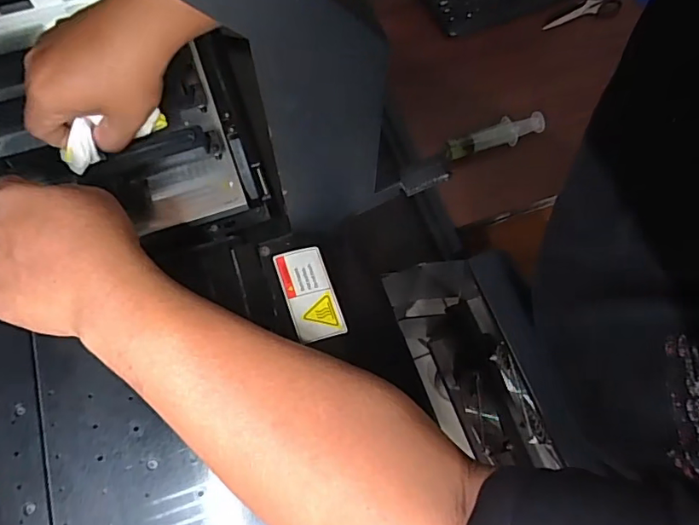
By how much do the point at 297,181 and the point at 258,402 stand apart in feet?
0.464

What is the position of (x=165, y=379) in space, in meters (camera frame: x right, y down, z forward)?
(-0.096, 0.061, 0.263)

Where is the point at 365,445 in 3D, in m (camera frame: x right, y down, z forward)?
(0.008, 0.090, 0.248)

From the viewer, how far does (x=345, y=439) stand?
249 mm

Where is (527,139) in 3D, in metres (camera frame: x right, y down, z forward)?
(0.281, -0.195, 0.799)

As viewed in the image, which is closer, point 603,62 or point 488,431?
point 488,431

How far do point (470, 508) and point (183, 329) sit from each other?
6.70 inches

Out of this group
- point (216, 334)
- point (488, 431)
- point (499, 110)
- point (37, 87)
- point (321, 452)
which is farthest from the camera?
point (499, 110)

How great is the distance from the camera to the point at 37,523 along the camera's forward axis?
296mm

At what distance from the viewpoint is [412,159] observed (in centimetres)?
76.9

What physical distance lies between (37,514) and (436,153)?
0.663 metres

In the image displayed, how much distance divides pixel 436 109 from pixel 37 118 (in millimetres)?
598

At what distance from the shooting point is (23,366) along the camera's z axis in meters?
0.336

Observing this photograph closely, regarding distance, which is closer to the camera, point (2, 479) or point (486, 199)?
point (2, 479)

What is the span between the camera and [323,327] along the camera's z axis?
0.353 m

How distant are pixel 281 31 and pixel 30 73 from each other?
0.234 m

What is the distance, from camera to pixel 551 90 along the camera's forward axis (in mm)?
838

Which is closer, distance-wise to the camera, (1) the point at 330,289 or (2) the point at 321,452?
(2) the point at 321,452

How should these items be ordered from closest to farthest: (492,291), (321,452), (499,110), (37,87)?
(321,452) → (37,87) → (492,291) → (499,110)

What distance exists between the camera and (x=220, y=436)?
0.256 m

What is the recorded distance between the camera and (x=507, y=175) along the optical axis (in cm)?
78.9

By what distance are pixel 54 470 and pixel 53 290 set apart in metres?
0.114

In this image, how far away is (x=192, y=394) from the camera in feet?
0.858
